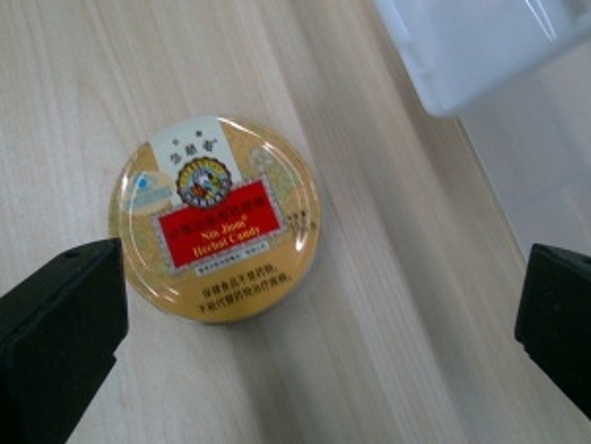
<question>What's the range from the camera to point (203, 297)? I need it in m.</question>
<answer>The depth is 0.134 metres.</answer>
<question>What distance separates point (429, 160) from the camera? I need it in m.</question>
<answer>Estimated at 0.173 metres.</answer>
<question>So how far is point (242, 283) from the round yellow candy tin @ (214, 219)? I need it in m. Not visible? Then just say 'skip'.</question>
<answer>0.023 metres or so.</answer>
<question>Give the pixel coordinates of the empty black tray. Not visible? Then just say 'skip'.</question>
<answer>skip</answer>
